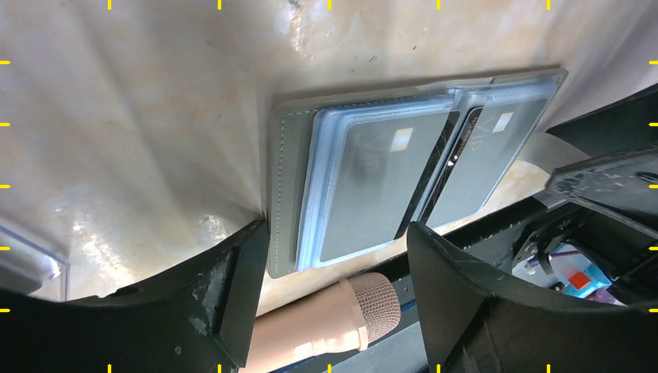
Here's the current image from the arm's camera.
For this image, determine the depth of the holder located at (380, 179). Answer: 0.155 metres
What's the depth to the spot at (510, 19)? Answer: 0.135 metres
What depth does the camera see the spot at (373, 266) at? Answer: 0.236 metres
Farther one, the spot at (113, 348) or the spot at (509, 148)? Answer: the spot at (509, 148)
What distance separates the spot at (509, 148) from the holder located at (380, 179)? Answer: 0.091 metres
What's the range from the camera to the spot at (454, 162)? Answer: 0.174 metres
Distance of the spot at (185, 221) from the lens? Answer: 0.129 metres
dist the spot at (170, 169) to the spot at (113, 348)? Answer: 0.069 metres
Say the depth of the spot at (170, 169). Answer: 0.111 metres
